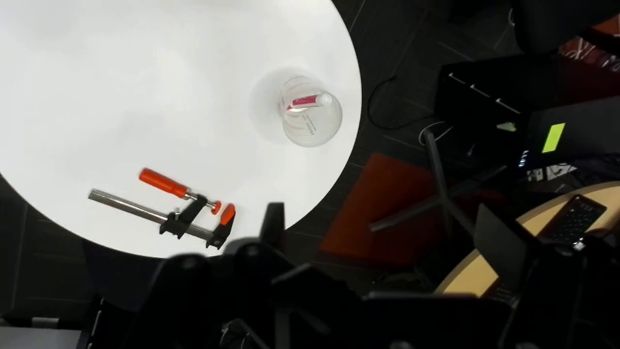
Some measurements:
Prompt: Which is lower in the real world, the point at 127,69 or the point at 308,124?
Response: The point at 127,69 is lower.

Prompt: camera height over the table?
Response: It's 22.9 in up.

